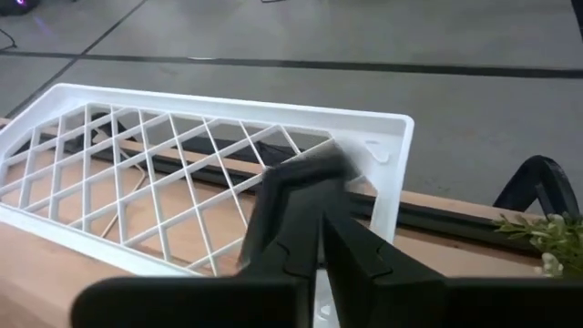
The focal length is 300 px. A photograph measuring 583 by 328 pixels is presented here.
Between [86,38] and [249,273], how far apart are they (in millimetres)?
3645

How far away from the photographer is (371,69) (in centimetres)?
176.4

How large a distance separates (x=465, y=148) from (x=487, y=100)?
0.34 m

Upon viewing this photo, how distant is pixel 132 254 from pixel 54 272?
0.873 ft

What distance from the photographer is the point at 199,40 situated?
7.826 feet

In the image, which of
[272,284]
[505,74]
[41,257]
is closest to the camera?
[272,284]

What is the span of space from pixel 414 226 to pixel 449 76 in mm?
1606

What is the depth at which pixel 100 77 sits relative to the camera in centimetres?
232.7

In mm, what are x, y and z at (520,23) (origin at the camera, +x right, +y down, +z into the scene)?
(1371, -850, 1757)

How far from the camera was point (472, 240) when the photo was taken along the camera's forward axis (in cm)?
27.9

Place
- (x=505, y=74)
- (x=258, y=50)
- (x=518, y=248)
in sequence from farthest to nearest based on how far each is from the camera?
(x=258, y=50) > (x=505, y=74) > (x=518, y=248)

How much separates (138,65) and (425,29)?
2118mm

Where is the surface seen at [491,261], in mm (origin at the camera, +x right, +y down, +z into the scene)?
(181, 87, 266)

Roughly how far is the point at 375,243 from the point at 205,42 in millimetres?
2577

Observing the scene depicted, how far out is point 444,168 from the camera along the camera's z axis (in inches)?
50.50

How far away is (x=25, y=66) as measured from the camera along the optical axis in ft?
8.94

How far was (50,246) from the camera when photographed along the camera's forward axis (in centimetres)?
37.7

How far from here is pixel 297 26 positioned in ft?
7.30

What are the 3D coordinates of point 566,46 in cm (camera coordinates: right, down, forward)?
(146.9, -63.8, 157.6)

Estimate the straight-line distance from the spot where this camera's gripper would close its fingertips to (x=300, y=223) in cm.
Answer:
2.4

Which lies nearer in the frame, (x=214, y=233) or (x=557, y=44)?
(x=214, y=233)

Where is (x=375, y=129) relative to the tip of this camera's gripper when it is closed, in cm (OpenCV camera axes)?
(4.5, -4.2, 8.6)

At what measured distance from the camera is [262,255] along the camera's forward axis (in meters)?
0.07

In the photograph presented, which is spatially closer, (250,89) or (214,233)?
(214,233)

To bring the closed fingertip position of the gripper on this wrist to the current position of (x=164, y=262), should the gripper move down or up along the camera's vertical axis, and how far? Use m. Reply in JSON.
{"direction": "down", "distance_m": 0.038}

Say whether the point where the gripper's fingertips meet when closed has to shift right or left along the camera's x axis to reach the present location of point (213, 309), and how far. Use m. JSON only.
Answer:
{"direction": "left", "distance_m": 0.020}

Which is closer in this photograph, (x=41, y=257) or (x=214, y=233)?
(x=214, y=233)
